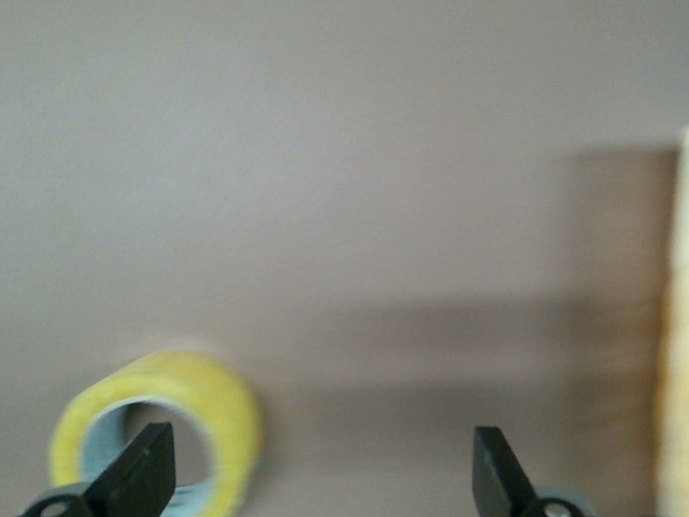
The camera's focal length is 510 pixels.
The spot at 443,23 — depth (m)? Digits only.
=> 0.324
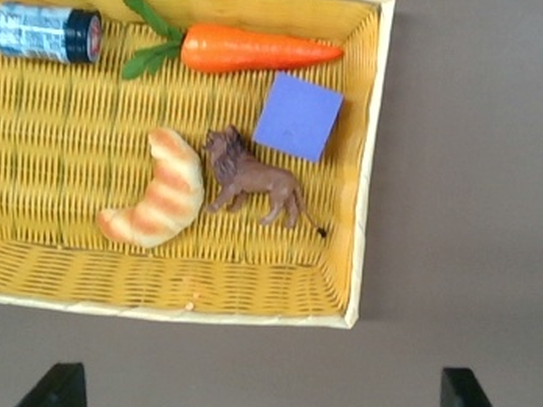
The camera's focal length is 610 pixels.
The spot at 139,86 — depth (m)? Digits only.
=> 0.565
